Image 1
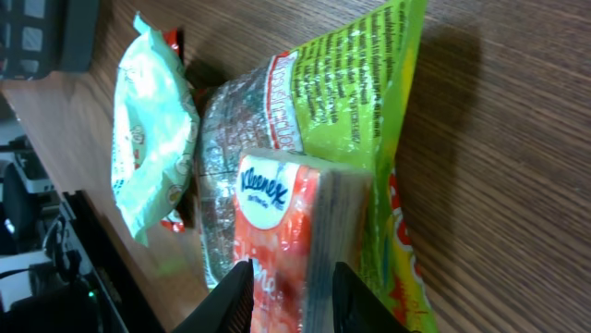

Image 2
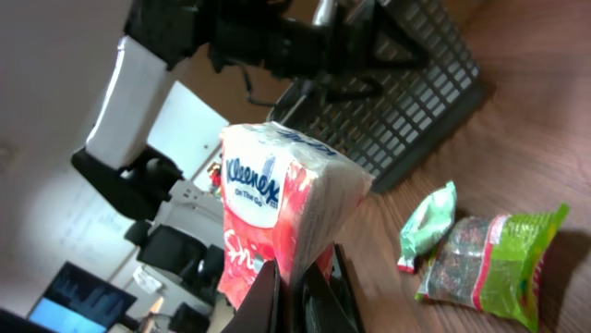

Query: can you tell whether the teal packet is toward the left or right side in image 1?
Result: Left.
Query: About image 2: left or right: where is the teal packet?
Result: Right.
